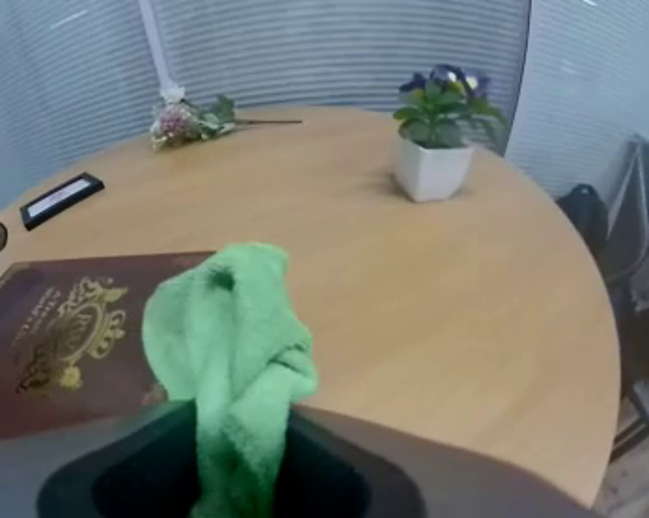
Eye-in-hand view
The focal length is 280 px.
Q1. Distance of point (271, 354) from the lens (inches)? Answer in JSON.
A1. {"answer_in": 3.7}

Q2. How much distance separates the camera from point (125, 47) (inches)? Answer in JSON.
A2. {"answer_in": 21.9}

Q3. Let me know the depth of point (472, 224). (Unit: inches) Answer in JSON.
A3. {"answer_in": 12.1}

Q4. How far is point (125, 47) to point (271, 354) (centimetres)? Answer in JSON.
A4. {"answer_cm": 94.9}

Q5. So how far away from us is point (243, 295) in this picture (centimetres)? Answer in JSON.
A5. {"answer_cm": 9.7}

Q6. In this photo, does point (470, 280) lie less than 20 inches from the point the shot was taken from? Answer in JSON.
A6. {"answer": true}

